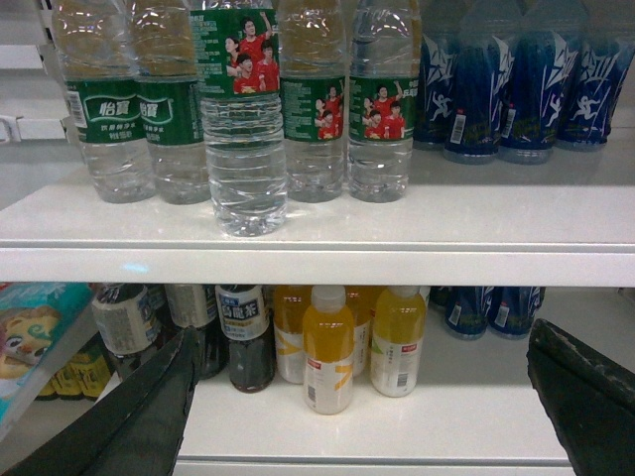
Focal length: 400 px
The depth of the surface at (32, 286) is 60.4 cm.
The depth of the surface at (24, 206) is 39.6 cm.
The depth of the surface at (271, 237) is 33.5 cm.
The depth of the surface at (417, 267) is 32.5 cm.
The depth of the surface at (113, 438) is 6.5 cm.
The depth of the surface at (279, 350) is 53.9 cm.
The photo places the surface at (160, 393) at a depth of 7.8 cm.
